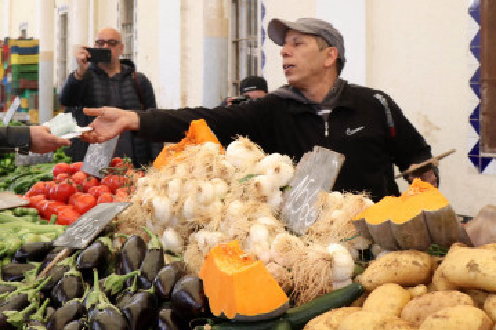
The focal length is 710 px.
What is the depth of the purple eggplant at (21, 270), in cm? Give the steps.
Opposite edges: (0, 270), (36, 270)
Physical size: about 12.6 cm
Size in pixels = 36 - 0 = 36 px
Distance = focal length * physical size / size in pixels = 710 * 12.6 / 36 = 248.5 cm
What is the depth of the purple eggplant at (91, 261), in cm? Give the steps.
Opposite edges: (101, 237), (101, 275)
Physical size: about 12.1 cm
Size in pixels = 275 - 237 = 38 px
Distance = focal length * physical size / size in pixels = 710 * 12.1 / 38 = 226.1 cm
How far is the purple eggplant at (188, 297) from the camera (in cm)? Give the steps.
Opposite edges: (188, 274), (188, 319)
Physical size: about 11.5 cm
Size in pixels = 319 - 274 = 45 px
Distance = focal length * physical size / size in pixels = 710 * 11.5 / 45 = 181.4 cm
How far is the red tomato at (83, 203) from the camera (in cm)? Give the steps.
Opposite edges: (73, 209), (92, 195)
Physical size: about 12.5 cm
Size in pixels = sqrt((92 - 73)^2 + (209 - 195)^2) = 24 px
Distance = focal length * physical size / size in pixels = 710 * 12.5 / 24 = 369.8 cm
